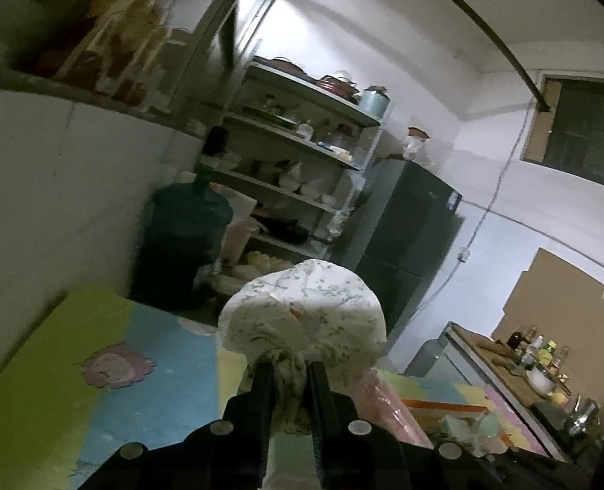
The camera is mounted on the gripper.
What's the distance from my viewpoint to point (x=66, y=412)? about 17 centimeters
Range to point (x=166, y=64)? about 71 centimeters
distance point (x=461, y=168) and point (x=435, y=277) about 102 centimeters
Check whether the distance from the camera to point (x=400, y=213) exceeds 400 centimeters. no
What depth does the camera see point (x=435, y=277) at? about 224 centimeters
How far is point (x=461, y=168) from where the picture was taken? about 231 centimeters
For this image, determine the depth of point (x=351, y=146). about 218 centimeters
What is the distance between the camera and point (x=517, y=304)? about 144 centimeters
